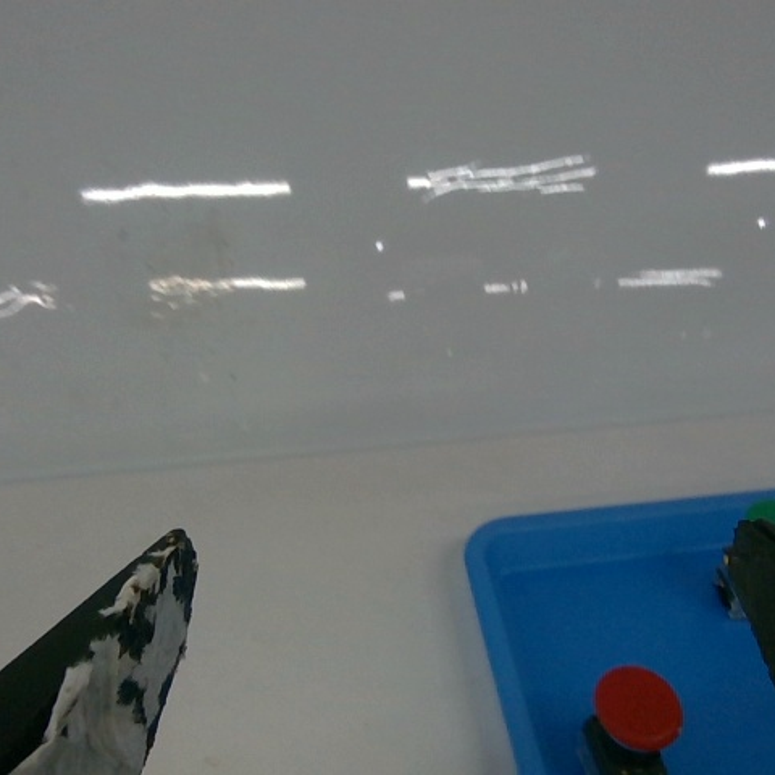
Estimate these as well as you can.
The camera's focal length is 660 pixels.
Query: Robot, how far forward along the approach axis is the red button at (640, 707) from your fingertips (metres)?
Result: 0.105 metres
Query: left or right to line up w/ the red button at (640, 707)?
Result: right
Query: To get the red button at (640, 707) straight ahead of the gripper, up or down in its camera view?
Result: down
